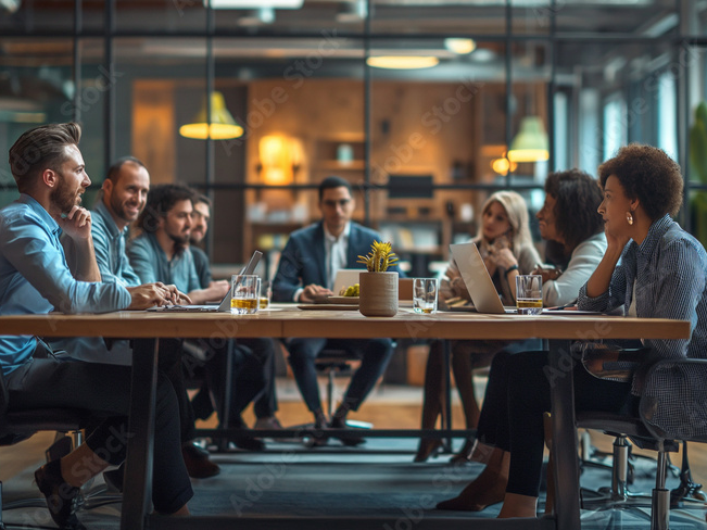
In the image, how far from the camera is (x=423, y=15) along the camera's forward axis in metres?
8.45

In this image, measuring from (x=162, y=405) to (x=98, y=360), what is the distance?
2.66ft

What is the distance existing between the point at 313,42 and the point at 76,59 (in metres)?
4.44

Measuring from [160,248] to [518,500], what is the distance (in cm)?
206

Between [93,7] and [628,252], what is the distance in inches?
305

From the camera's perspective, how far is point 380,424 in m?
4.94

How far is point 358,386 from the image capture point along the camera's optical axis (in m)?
3.96

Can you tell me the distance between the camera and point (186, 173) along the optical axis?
10.1 metres

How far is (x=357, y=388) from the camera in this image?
3957 millimetres

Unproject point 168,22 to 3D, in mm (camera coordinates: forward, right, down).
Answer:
(8825, -1950, -2563)

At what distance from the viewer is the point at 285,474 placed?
141 inches

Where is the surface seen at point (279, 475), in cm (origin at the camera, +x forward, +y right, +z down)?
(357, -31, 89)

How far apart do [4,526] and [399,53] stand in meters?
7.28

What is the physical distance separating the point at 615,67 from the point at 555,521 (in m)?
8.58

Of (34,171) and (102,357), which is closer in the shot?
(34,171)

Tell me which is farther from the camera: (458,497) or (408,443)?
(408,443)

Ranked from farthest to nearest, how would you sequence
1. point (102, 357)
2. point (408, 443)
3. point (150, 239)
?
point (408, 443) > point (150, 239) > point (102, 357)

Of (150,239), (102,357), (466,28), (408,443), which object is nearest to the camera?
(102,357)

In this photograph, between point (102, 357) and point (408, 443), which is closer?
point (102, 357)

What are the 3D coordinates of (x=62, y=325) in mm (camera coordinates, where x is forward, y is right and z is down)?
(1725, -598, 124)

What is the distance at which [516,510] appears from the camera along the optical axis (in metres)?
2.27

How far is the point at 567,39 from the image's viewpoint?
558 centimetres

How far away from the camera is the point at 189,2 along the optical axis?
27.4 ft
